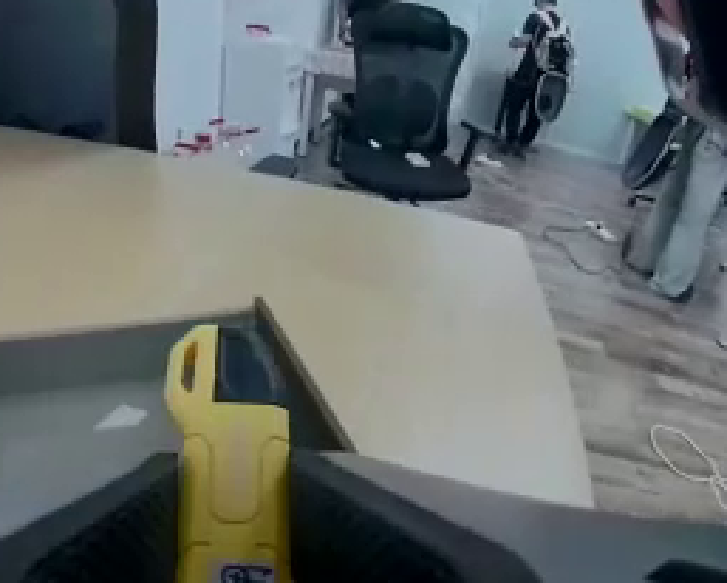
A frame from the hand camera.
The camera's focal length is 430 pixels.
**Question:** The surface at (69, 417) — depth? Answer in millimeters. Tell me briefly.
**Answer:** Its depth is about 149 millimeters.

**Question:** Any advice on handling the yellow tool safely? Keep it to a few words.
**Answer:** Grip the body, avoid any blade.

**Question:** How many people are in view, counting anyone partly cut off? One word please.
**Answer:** Two

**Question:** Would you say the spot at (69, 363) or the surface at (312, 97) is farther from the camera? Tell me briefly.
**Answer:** My answer is the surface at (312, 97).

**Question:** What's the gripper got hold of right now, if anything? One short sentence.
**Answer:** It has a yellow tool with a dark end, likely a utility knife, between its jaws.

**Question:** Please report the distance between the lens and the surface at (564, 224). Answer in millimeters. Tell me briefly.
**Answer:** Roughly 2837 millimeters from the viewpoint.

